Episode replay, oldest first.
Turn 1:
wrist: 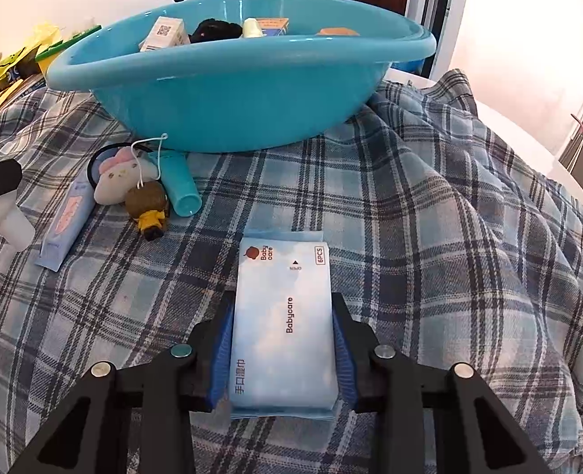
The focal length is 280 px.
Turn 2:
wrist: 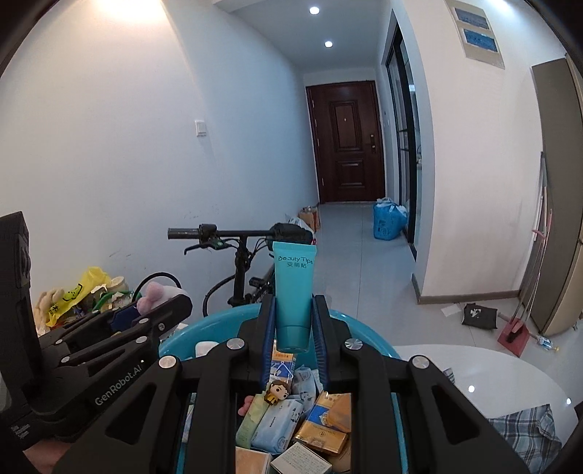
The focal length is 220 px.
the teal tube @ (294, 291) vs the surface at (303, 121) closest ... the teal tube @ (294, 291)
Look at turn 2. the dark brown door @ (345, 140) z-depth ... 343.7 cm
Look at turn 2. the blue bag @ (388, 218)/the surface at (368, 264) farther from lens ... the blue bag @ (388, 218)
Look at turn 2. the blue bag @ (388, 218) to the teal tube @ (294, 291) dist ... 242.8 cm
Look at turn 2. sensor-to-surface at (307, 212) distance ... 274.4 cm
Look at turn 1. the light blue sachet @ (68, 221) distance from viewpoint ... 14.0 cm
